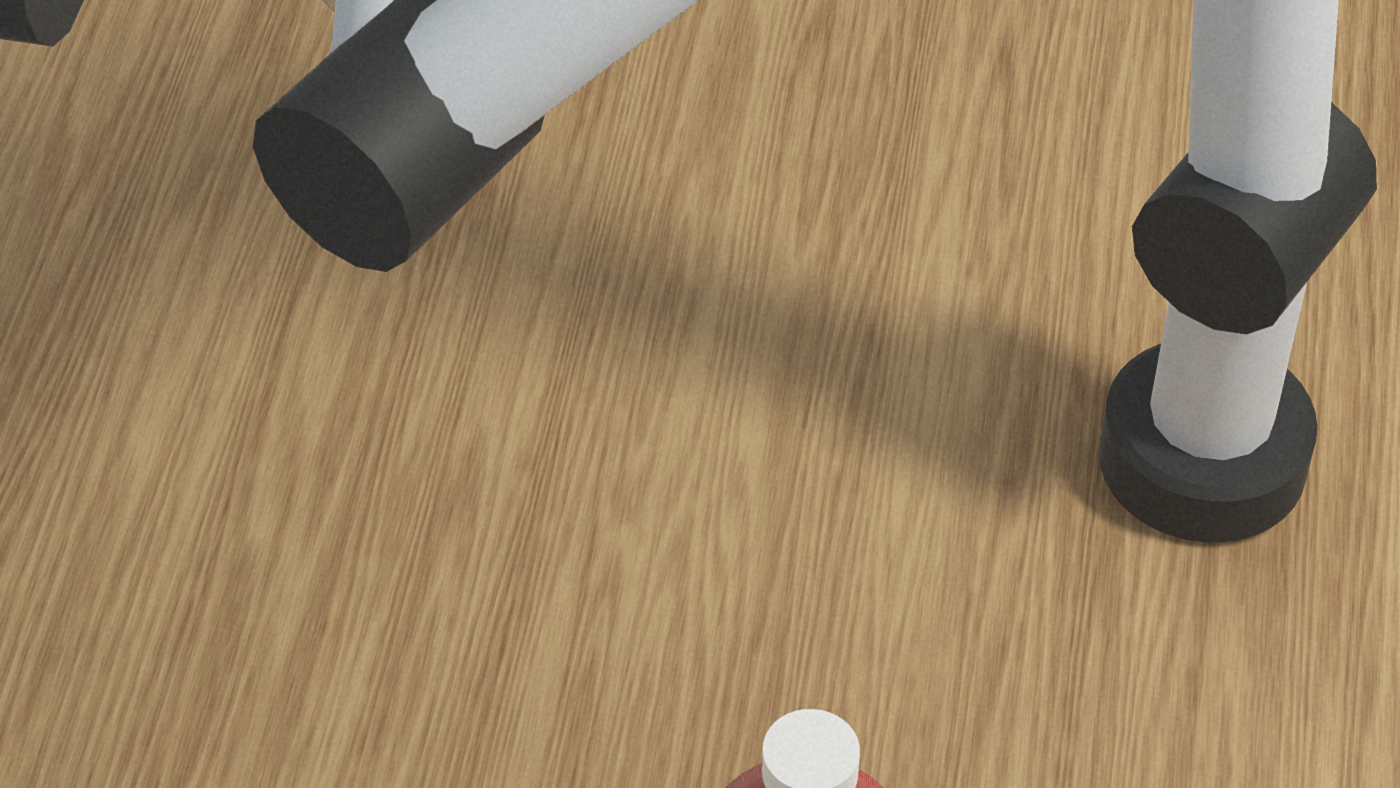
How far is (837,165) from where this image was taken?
137.5 centimetres

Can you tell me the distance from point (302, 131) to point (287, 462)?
327mm

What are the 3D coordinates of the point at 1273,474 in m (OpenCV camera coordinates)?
(0.224, 0.032, 1.223)

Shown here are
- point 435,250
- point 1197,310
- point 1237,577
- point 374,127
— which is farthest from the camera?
point 435,250

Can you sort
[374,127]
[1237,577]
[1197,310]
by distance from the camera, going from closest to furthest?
1. [374,127]
2. [1197,310]
3. [1237,577]

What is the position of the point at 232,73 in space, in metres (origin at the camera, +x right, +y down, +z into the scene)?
(-0.211, -0.145, 1.410)

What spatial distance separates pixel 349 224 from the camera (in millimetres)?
983

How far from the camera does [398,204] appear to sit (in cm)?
95.8

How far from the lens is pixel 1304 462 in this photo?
4.038 feet

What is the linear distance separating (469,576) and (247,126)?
0.885ft

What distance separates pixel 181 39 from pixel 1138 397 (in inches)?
18.75

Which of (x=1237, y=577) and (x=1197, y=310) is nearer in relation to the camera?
(x=1197, y=310)

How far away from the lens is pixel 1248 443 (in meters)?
1.223

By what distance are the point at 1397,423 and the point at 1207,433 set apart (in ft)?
0.368

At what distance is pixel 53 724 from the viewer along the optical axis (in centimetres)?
118.9

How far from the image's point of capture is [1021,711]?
1194 mm

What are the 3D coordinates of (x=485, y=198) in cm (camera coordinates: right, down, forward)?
(-9.4, -8.5, 136.2)

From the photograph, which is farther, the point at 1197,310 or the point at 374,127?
the point at 1197,310

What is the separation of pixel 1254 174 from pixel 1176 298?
0.068 metres

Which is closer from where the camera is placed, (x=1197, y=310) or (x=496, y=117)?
(x=496, y=117)

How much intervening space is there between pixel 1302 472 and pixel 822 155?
0.890 ft

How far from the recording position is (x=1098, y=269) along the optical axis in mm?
1337

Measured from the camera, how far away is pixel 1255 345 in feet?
3.853
